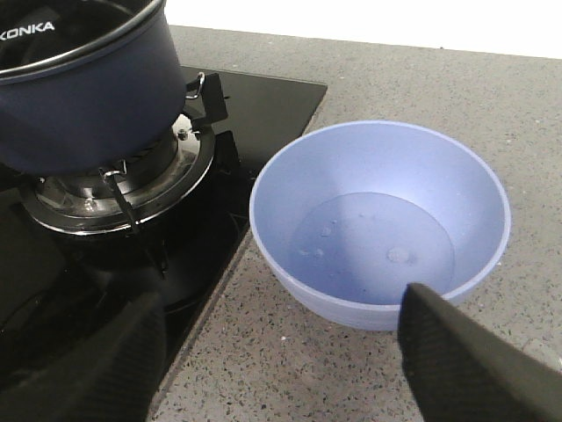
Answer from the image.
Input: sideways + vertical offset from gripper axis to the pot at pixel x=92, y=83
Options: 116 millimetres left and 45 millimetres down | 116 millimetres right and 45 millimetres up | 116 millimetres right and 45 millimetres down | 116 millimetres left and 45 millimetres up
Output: 116 millimetres left and 45 millimetres up
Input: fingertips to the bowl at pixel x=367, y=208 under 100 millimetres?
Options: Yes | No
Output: No
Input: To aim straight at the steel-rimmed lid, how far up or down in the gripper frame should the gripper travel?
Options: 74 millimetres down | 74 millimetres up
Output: 74 millimetres up
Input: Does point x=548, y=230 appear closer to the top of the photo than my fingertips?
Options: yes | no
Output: yes
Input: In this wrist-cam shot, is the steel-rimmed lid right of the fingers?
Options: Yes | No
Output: No
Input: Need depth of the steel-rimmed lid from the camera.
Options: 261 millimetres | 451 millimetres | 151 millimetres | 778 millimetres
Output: 261 millimetres
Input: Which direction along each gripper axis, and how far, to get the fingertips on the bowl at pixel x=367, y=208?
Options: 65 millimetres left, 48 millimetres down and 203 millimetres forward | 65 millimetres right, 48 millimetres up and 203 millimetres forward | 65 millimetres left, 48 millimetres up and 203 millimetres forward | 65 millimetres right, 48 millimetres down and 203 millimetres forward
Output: 65 millimetres right, 48 millimetres down and 203 millimetres forward
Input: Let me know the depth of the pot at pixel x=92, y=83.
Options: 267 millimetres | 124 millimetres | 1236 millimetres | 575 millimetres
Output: 267 millimetres
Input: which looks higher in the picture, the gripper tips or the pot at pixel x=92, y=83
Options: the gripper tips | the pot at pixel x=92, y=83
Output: the pot at pixel x=92, y=83
